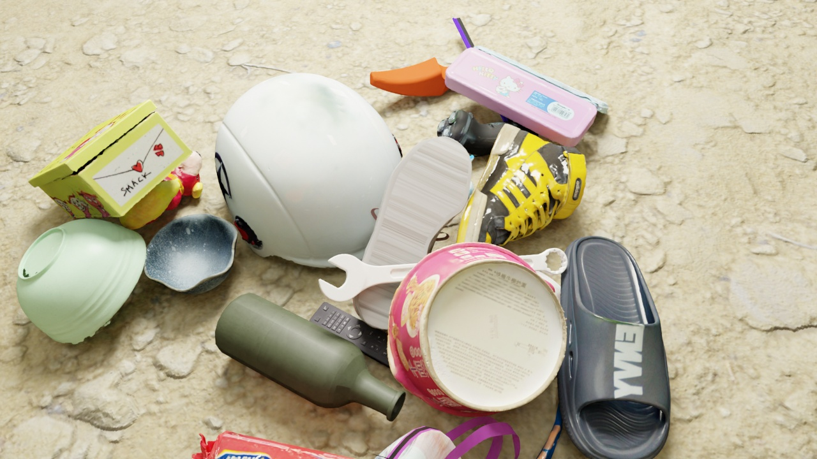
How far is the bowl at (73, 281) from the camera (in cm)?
66.2
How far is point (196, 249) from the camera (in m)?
0.673
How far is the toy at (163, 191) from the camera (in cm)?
76.0
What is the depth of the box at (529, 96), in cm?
83.3
